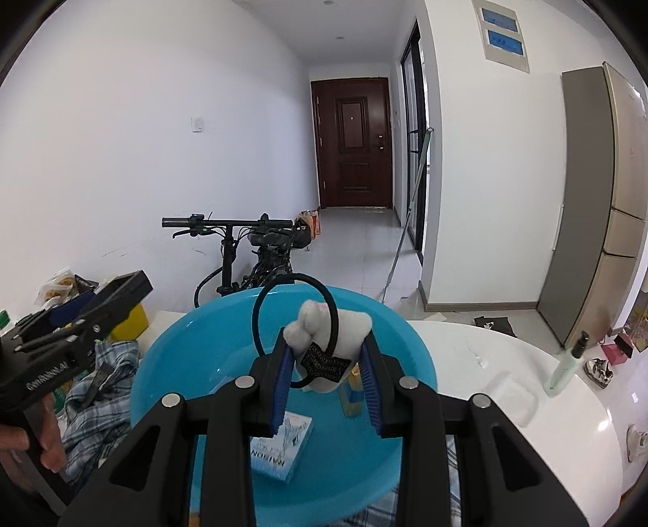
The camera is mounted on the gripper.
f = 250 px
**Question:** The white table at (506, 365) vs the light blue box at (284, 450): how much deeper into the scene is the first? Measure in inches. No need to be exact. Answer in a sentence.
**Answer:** The gap is 4 inches.

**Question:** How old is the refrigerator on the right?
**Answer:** The photo doesn't show how old the refrigerator is, so I can't tell.

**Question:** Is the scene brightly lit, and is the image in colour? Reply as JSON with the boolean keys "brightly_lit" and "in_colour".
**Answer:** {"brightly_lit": true, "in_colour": true}

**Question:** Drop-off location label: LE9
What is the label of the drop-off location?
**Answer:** The drop-off location label is LE9.

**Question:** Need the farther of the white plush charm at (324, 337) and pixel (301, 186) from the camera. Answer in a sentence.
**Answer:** The more distant is pixel (301, 186).

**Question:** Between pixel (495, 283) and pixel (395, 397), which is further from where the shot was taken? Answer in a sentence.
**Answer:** It's pixel (495, 283).

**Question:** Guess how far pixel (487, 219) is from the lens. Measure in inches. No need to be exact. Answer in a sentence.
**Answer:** Pixel (487, 219) sits about 48 inches away.

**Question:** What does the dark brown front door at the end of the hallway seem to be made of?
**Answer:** It seems to be made of wood, or something finished to look like wood.

